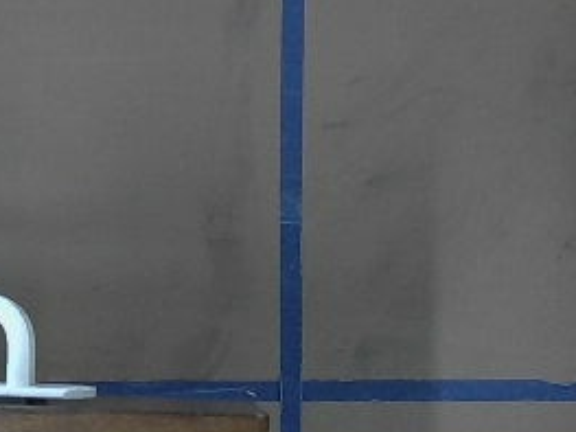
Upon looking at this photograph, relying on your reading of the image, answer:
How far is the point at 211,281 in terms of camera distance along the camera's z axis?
1.510 ft

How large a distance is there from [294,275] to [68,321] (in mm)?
105

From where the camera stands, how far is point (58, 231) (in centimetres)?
45.5

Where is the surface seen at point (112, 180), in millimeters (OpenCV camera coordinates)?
(-79, -16, 456)

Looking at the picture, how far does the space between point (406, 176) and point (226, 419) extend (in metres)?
0.205

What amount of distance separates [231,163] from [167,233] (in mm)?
43

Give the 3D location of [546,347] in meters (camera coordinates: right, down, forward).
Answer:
(0.118, 0.061, 0.472)

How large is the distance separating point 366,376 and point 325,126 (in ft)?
0.378

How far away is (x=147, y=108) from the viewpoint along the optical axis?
45.7 cm

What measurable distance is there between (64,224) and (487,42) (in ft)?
0.673

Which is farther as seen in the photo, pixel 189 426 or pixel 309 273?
pixel 309 273

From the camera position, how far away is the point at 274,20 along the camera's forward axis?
46.0 cm

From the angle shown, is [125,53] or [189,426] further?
[125,53]

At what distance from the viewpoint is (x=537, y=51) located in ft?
1.538

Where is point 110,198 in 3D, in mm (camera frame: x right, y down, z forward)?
(-80, -8, 456)

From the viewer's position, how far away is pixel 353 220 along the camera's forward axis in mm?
465

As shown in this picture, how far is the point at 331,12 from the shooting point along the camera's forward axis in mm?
462

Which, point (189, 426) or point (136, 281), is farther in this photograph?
point (136, 281)

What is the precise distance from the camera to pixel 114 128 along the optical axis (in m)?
0.456

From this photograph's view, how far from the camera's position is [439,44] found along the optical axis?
0.466 metres

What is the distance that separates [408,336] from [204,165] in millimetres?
121
